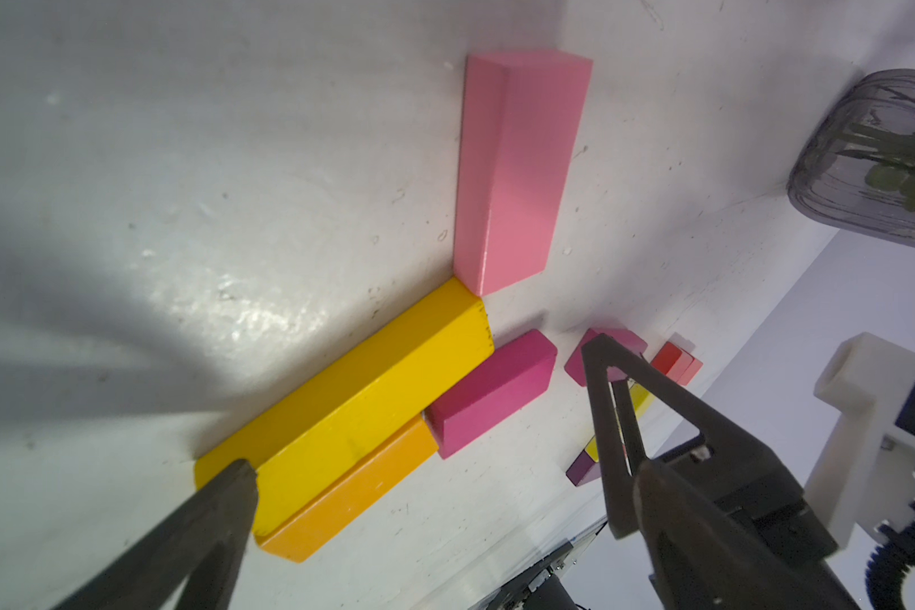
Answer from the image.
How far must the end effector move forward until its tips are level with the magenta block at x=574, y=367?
10.2 cm

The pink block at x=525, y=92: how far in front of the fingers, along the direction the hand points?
2.8 cm

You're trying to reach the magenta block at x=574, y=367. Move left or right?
right

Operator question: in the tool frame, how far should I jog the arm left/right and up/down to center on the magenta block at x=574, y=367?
right 6.9 cm and down 5.5 cm

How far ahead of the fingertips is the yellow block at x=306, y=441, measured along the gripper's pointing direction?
1.0 cm

